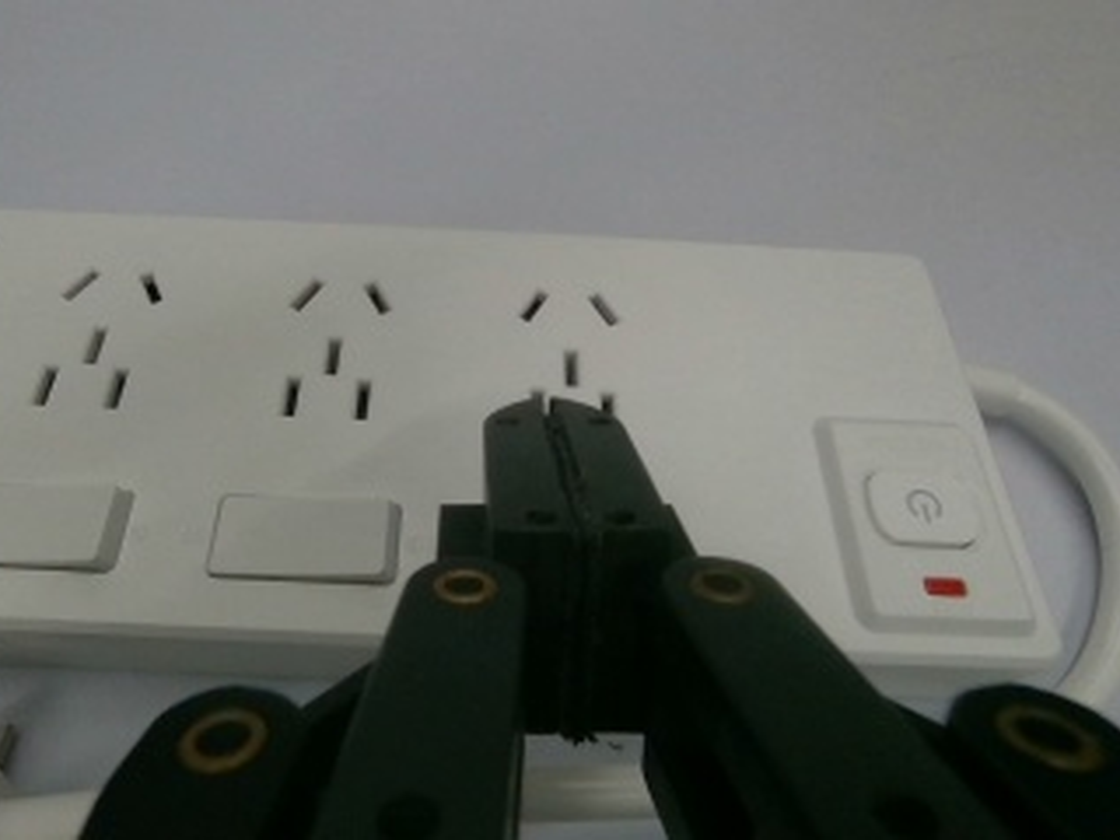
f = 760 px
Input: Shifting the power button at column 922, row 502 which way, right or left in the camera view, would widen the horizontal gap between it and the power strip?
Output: right
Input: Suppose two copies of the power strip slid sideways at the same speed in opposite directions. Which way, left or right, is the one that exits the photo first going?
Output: left
